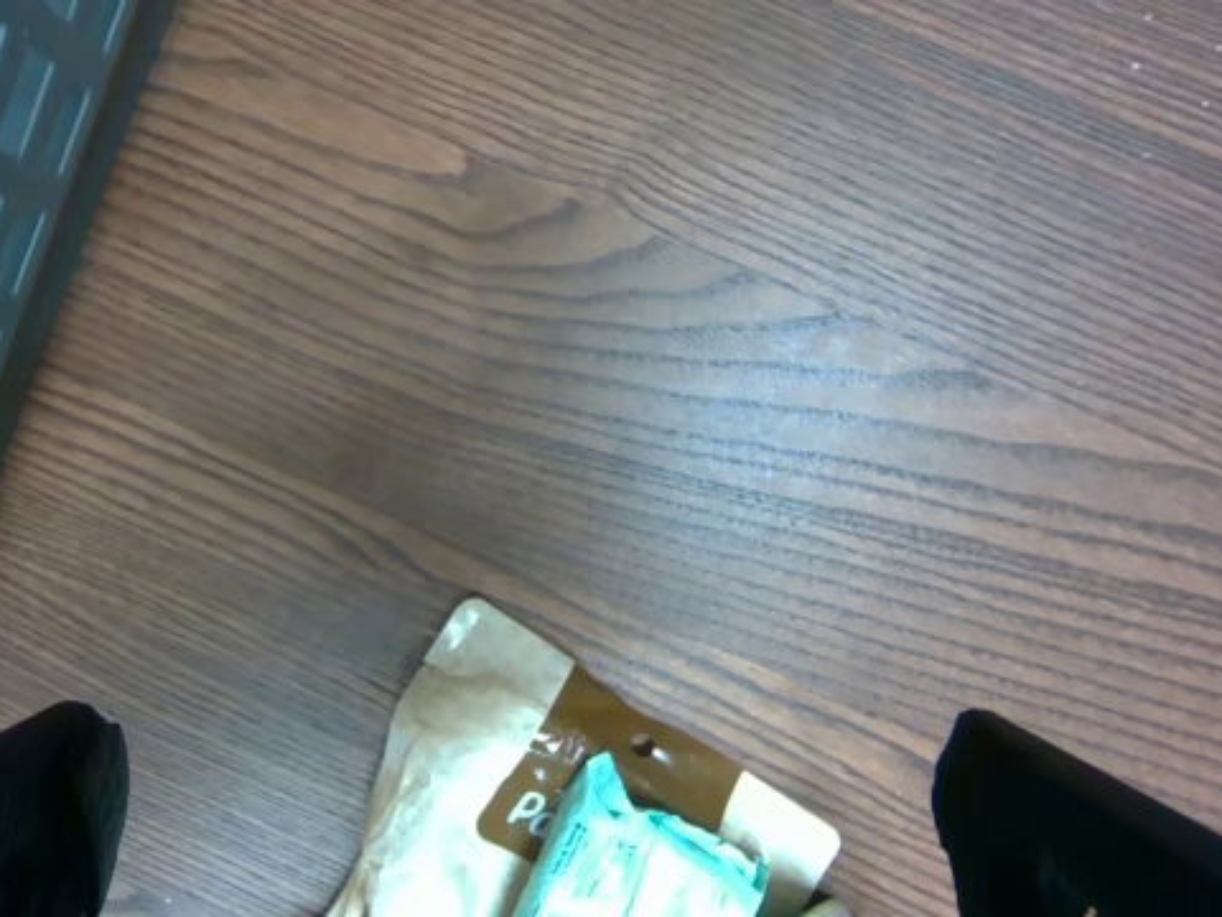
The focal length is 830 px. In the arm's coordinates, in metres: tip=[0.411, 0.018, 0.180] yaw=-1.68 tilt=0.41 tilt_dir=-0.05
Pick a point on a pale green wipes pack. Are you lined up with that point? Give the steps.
Pale green wipes pack: pixel (627, 864)
Spot straight below the gripper: (522, 535)
Gap right in the picture ≈ 0.034 m
Gap up in the picture ≈ -0.096 m
Picture right, in the arm's axes = (cos(yaw), sin(yaw)) = (cos(-1.68), sin(-1.68)) = (-0.109, -0.994)
Picture up, in the arm's axes = (-sin(yaw), cos(yaw)) = (0.994, -0.109)
Move = gap right × picture right + gap up × picture up = 0.034 × (-0.109, -0.994) + (-0.096) × (0.994, -0.109) = (-0.099, -0.023) m
New position = tip + move = (0.411, 0.018) + (-0.099, -0.023) = (0.312, -0.005) m
Distance to move = √((-0.099)² + (-0.023)²) = 0.102 m
Lined up (within 0.02 m)? 0.102 ≥ 0.02, so no
